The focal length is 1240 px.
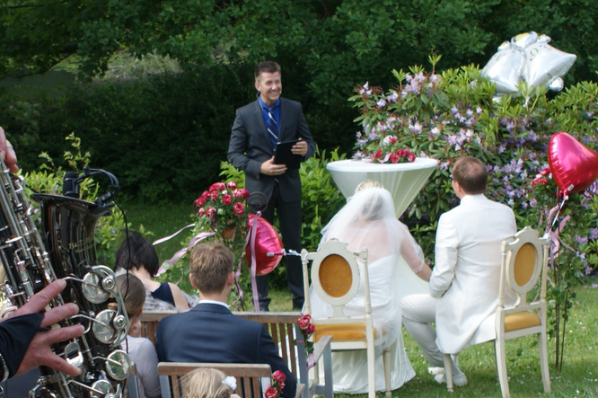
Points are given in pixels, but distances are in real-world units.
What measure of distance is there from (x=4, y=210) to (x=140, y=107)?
15.4 m

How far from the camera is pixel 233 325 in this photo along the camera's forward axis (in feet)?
18.3

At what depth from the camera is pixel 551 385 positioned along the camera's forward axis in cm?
811

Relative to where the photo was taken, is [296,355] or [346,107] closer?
[296,355]

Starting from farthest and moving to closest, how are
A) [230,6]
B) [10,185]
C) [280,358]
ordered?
[230,6] > [280,358] > [10,185]

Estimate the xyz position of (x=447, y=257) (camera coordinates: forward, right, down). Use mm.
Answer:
(7902, 919, 370)

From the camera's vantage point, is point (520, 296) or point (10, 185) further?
point (520, 296)

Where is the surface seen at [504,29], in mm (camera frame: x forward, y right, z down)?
(15187, 2373, -1966)

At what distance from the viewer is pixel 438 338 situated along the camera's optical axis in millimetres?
8055

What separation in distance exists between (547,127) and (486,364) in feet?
12.3

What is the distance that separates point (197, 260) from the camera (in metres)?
5.79

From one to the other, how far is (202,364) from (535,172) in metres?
6.93

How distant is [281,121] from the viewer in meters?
10.4

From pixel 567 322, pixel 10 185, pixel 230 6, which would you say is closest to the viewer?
pixel 10 185

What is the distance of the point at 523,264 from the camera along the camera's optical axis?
7.88 meters

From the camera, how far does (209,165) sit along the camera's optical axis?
55.4 ft

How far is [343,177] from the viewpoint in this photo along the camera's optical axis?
35.5 feet

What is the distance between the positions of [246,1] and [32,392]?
12.4 m

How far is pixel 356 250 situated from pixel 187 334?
8.10 feet

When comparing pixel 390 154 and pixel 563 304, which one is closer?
pixel 563 304

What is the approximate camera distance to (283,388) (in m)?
5.41

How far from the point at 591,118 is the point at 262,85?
3626 millimetres

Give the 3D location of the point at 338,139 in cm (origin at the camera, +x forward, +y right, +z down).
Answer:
(1706, 52, -79)
